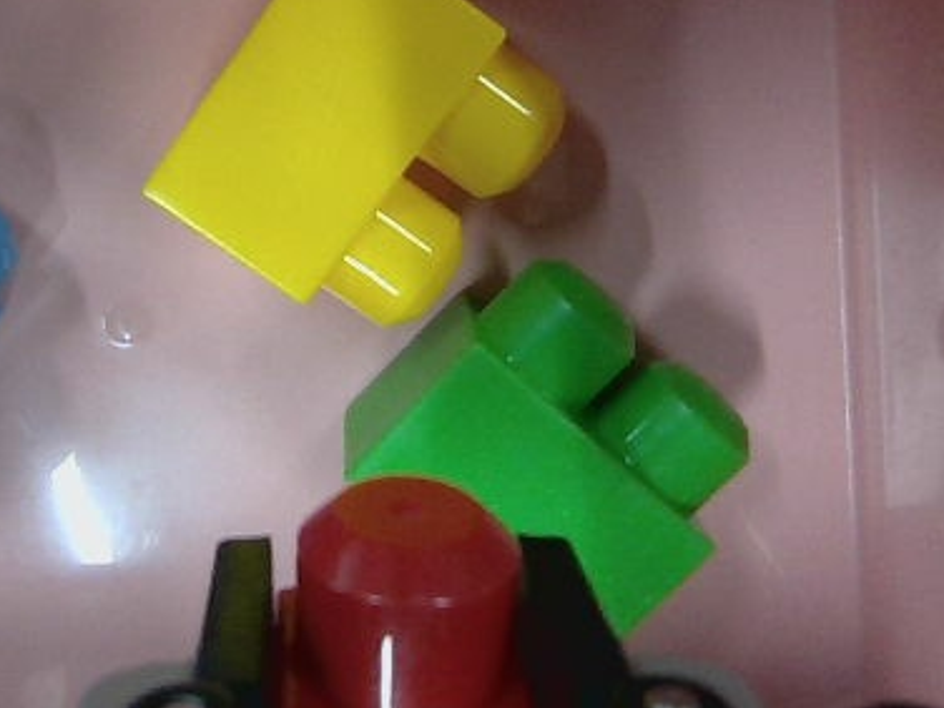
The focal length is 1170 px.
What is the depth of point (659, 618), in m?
0.262
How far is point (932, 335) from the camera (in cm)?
20.8
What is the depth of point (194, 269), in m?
0.253
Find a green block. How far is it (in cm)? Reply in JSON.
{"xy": [611, 478], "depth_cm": 21.9}
